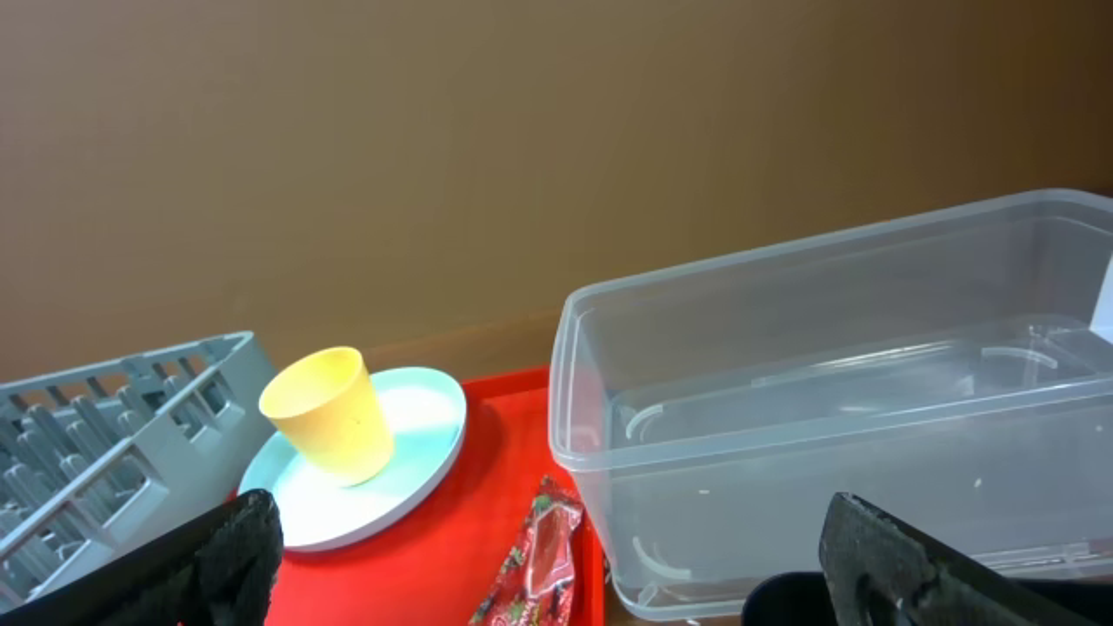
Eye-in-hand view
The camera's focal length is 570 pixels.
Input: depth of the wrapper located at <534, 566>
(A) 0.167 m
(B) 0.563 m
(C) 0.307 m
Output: C
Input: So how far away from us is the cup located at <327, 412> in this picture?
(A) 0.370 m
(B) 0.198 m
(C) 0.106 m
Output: A
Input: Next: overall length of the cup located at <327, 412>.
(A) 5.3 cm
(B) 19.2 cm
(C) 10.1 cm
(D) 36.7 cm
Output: C
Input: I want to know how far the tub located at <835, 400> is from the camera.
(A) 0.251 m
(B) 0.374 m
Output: B
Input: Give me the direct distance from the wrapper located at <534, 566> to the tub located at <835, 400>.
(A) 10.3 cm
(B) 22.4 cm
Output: B
